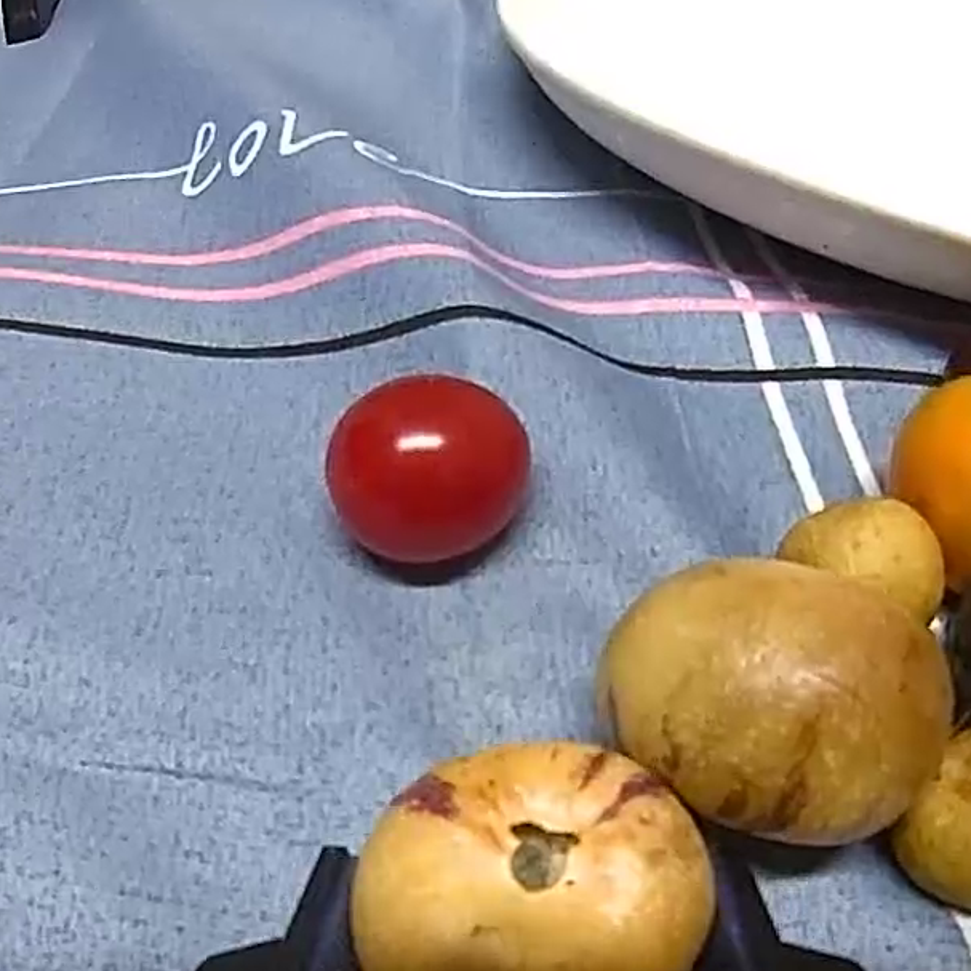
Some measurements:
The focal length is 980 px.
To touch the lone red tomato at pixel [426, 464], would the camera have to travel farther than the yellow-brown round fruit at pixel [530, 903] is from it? Yes.
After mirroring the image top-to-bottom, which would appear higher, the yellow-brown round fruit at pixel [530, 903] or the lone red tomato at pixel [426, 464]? The yellow-brown round fruit.
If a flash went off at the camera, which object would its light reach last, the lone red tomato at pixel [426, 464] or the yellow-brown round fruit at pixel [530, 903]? The lone red tomato.
